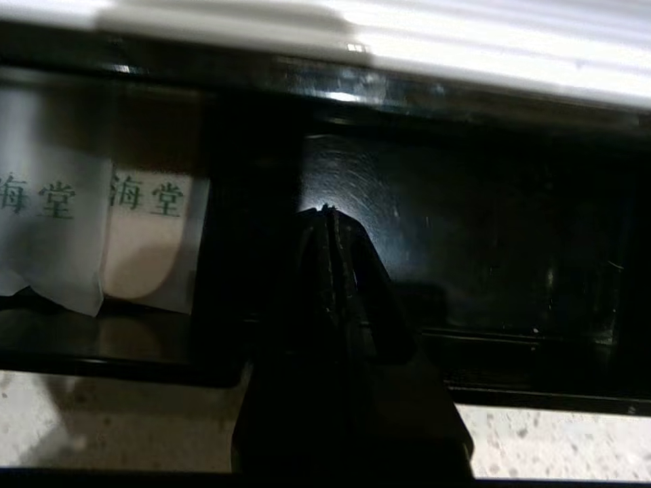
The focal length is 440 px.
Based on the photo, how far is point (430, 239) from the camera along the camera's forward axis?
0.478 ft

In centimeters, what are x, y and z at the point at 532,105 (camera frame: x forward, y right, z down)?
(8.7, 3.9, -2.6)

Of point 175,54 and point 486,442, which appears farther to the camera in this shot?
point 486,442

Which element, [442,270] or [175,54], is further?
[442,270]

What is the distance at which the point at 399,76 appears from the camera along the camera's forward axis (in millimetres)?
83

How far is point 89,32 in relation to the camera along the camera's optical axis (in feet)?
0.242

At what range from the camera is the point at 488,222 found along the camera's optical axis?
146 mm

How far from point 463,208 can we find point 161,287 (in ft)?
0.323

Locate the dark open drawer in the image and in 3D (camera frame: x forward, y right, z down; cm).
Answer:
(502, 224), at (14.7, 5.6, -0.6)

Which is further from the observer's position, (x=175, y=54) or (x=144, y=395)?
(x=144, y=395)

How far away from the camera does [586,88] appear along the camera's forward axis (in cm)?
8.9

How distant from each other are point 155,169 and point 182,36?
0.200 ft

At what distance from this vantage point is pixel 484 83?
0.085 metres

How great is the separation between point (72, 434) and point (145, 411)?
2.6 centimetres

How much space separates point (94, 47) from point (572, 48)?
0.088 m

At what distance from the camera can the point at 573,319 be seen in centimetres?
15.0

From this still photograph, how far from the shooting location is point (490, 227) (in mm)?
146

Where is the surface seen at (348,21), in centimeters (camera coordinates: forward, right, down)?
(8.0, 0.4, -4.0)
